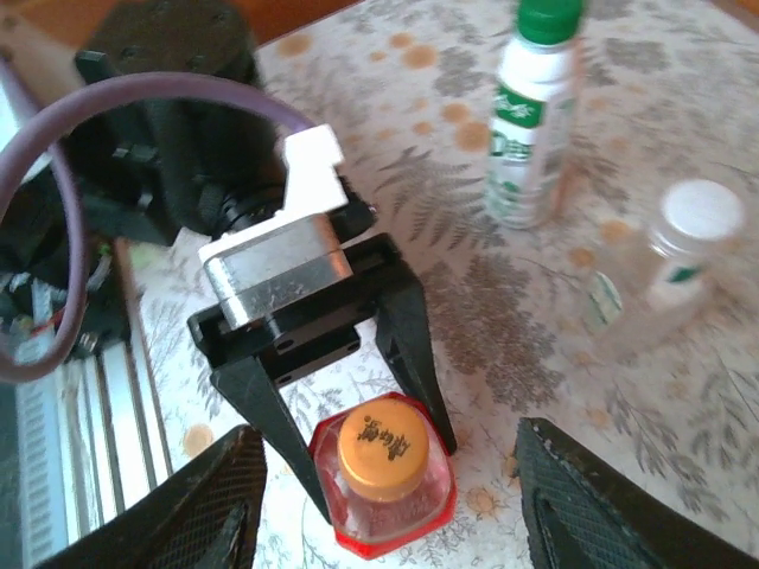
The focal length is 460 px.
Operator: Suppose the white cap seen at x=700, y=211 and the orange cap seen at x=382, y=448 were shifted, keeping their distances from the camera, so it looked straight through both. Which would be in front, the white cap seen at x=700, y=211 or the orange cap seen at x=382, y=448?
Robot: the orange cap
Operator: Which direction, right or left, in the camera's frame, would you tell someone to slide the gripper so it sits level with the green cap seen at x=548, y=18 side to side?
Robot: right
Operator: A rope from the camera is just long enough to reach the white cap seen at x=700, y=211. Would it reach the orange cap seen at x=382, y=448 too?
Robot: yes
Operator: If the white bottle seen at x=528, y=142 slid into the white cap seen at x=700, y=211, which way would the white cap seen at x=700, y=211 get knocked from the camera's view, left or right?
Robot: right
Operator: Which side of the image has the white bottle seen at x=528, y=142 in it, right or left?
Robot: right
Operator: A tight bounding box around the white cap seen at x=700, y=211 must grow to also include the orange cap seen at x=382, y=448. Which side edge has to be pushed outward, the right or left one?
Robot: left
